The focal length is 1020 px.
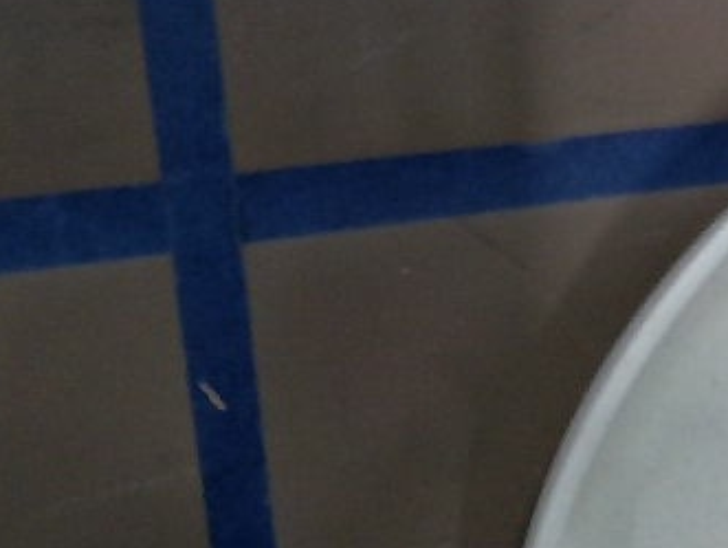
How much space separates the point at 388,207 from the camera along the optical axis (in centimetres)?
15.5

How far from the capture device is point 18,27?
13.7 cm

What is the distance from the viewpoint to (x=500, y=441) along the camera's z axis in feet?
0.542

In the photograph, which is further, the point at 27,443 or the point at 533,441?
the point at 533,441

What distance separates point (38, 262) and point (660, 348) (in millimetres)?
95

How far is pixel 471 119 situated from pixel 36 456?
0.081 metres

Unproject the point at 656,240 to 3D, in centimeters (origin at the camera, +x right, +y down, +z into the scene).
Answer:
(4.8, -0.5, 16.8)

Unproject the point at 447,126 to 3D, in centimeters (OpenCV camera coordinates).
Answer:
(1.3, -2.2, 15.5)

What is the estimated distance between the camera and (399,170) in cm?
15.4

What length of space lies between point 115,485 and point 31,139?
5.0 centimetres

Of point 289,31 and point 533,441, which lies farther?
point 533,441

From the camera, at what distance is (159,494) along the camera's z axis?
15.1 centimetres

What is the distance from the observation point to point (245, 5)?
145mm

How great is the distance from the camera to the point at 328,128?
0.150 meters

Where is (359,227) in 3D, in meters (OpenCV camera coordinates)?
(-0.001, -0.007, 0.154)

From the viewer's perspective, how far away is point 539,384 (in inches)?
6.52

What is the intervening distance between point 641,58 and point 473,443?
0.067 metres

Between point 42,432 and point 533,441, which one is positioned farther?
point 533,441

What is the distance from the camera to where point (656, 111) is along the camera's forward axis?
164 mm

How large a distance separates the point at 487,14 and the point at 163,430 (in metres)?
0.078

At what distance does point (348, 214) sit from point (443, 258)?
1.7cm
